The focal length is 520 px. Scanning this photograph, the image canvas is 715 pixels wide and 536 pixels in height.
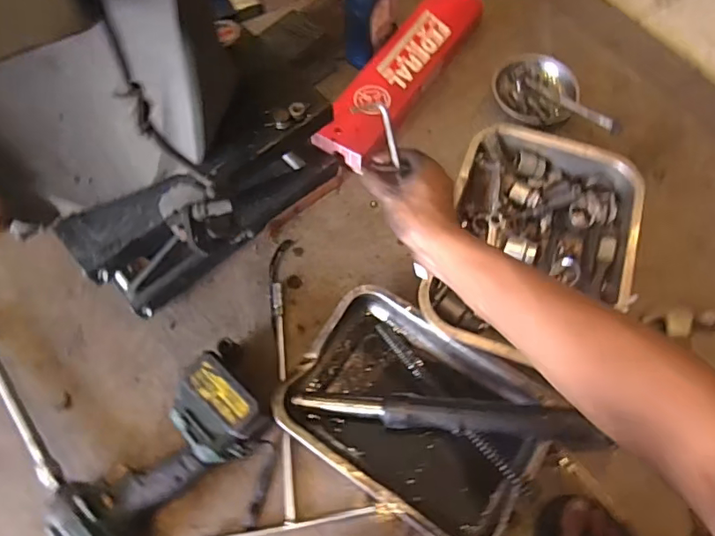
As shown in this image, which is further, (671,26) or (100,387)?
(671,26)

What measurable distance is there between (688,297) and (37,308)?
95.1 centimetres

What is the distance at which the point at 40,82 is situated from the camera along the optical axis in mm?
515

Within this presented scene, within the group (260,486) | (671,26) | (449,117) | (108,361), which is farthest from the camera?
(671,26)

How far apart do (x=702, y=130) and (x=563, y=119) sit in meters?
0.271

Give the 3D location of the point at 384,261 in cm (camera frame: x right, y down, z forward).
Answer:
(4.2, -1.1, 77.9)

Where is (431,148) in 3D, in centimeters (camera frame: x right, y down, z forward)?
(12.6, -20.2, 86.3)

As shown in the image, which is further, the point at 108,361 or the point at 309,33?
the point at 309,33

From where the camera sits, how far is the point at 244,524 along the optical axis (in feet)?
2.138

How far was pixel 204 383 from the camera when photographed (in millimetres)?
646

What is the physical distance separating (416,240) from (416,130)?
0.482 meters

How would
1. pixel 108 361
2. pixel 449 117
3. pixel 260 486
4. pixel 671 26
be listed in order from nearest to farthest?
1. pixel 260 486
2. pixel 108 361
3. pixel 449 117
4. pixel 671 26

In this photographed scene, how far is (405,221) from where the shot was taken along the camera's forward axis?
0.448 m

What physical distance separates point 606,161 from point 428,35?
39.7 centimetres

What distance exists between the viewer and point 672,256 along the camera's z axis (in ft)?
2.540

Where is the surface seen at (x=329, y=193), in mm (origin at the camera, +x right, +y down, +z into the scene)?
(-43, -119, 828)

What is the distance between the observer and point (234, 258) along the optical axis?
0.796 metres

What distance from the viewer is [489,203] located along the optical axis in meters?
0.767

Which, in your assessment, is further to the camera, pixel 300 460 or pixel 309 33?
pixel 309 33

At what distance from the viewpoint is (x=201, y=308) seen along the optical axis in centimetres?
76.9

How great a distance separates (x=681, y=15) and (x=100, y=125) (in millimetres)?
1189

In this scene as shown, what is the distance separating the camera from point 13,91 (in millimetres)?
510

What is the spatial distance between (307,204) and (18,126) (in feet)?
1.278
